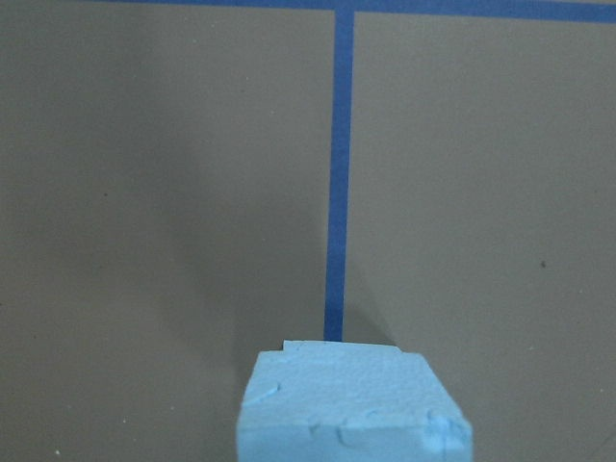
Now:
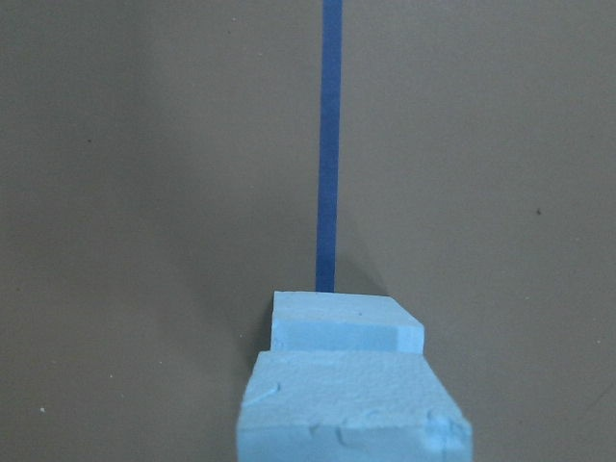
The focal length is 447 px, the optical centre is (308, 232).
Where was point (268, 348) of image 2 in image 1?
hidden
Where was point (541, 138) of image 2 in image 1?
[546, 192]
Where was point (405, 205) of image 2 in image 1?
[412, 257]
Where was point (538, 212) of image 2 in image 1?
[543, 264]
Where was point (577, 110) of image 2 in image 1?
[582, 164]
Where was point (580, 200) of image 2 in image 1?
[584, 252]
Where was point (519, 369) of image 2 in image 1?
[523, 416]
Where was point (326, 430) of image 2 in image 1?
moved
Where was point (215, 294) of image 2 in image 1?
[226, 342]
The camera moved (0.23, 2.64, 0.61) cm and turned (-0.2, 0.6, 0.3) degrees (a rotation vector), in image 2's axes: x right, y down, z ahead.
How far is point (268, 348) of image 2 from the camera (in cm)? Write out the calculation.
In image 1: hidden, so can't triangulate
Depth ≈ 23.3 cm
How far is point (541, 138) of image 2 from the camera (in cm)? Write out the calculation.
In image 1: (546, 192)
Lens distortion: small
Corrected for the turn = (546, 192) rotated by (0.2, -0.6, -0.3) degrees = (540, 189)
Parallax in y = 189 - 138 = 51 px
Pixels from centre = 189 - 232 = -43 px
Depth = (focal length · move down - pixels from centre · move ahead) / parallax = (447 · 2.64 - (-43) · 0.61) / 51 = (1180.08 - (-26.23)) / 51 = 1206.31 / 51 = 23.7 cm
